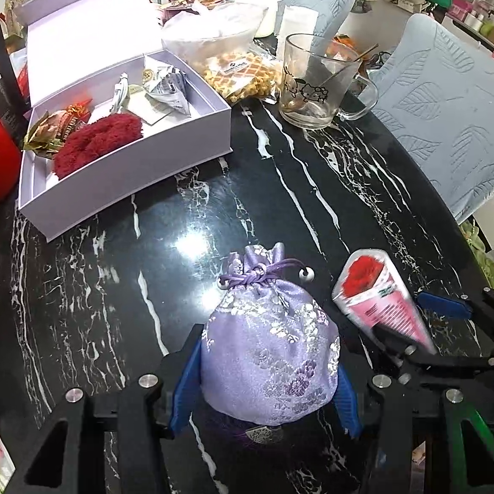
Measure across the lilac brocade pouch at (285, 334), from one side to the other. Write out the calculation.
Physical size ≈ 5.4 cm
Edge pixels: (202, 334), (337, 334)
Size in pixels = 337 - 202 = 135 px
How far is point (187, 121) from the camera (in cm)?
20.0
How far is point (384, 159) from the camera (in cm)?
29.4
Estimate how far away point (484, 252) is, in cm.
115.8
